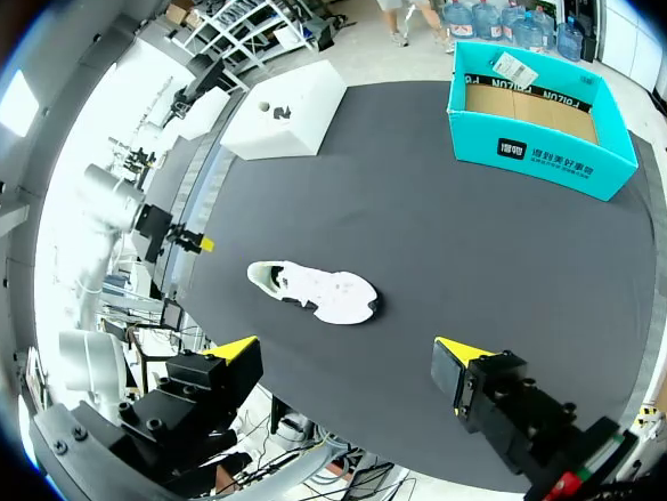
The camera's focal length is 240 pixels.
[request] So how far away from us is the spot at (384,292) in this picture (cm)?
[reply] 47.5
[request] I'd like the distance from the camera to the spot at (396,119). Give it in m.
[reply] 0.565
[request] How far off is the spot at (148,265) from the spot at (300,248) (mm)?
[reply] 1383
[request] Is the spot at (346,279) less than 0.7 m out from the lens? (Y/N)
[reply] Y
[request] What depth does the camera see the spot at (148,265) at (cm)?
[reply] 129.4
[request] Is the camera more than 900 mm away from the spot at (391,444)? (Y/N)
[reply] N
